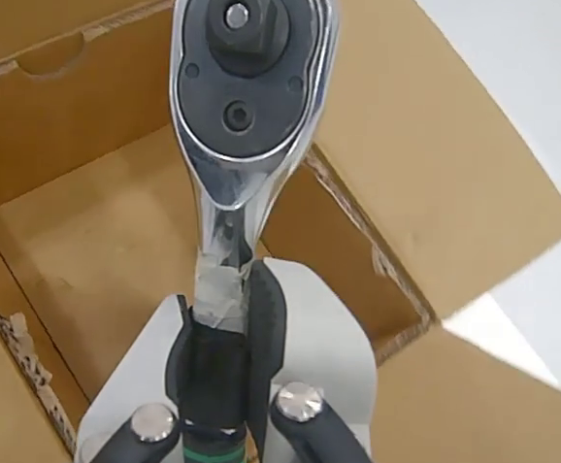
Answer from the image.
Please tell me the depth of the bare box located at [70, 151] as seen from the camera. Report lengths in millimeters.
Maybe 415 mm.
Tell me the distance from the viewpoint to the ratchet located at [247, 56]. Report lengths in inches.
The camera is 4.0 in from the ratchet located at [247, 56].
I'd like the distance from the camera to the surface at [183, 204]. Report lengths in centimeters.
About 45.8 cm from the camera.
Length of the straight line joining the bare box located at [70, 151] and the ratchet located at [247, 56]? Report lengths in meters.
Best guess: 0.364 m.
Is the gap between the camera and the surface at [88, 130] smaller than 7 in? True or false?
false
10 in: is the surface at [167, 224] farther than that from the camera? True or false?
true
